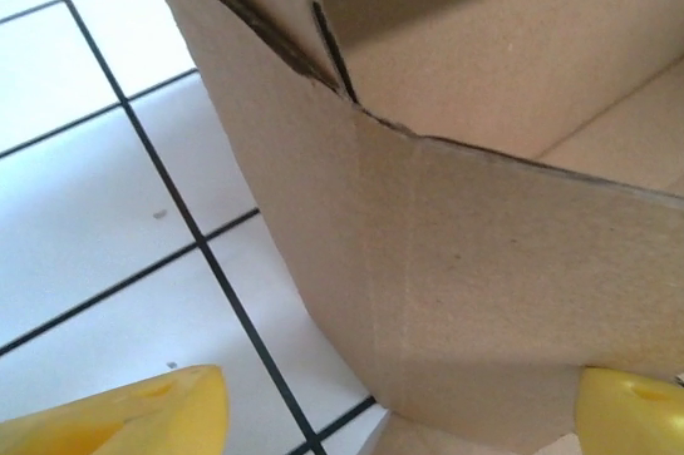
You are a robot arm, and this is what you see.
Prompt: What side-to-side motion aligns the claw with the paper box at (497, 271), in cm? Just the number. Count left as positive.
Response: -1.4

